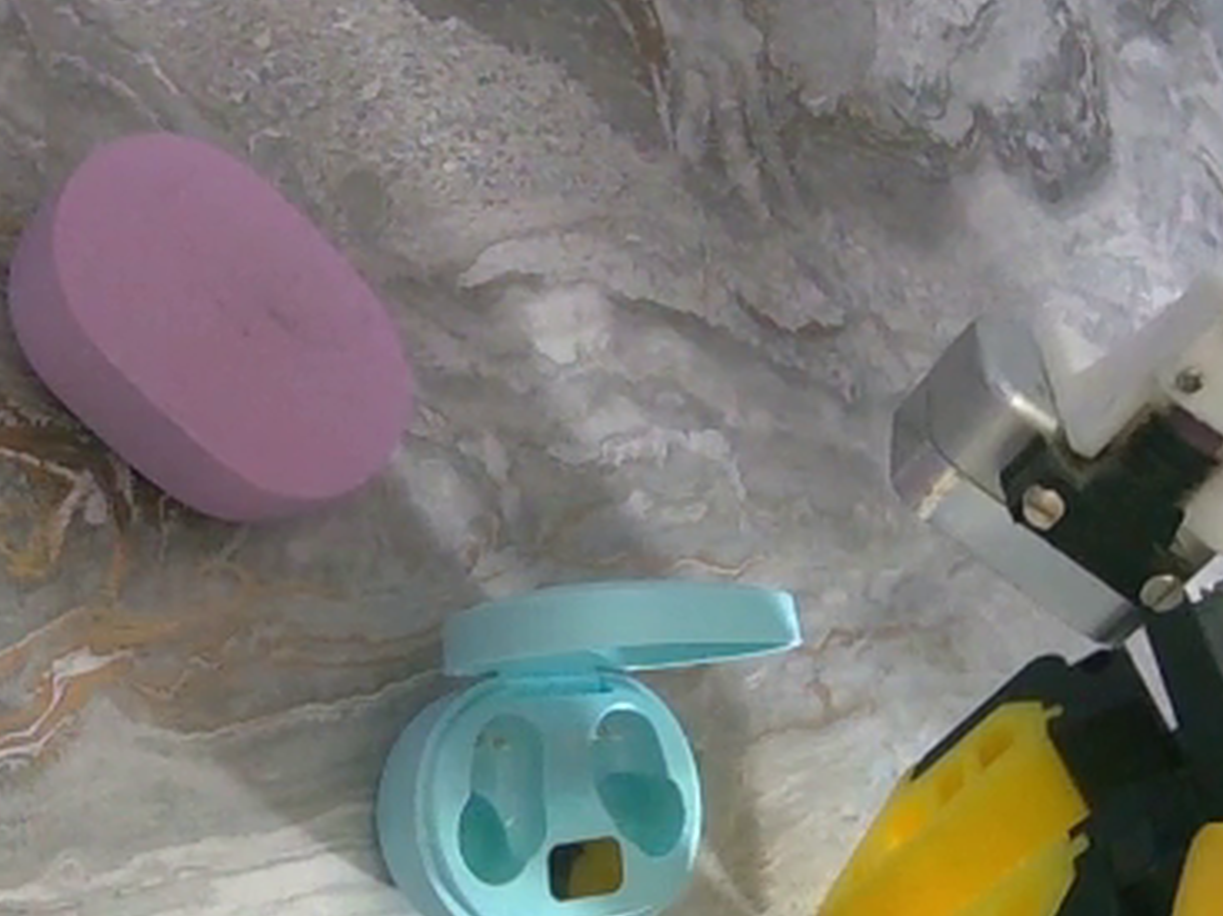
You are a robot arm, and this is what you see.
Query: Which way, up or down in the image, would the open pale teal charging case near 564,781 have to slide to end up at the closed pink oval case near 208,321?
Result: up
Query: Which way must the closed pink oval case near 208,321 move to reach the open pale teal charging case near 564,781, left or right?
Result: right
Query: Is the closed pink oval case near 208,321 more than 8.7 cm wide from edge to edge? (yes/no)
Result: no
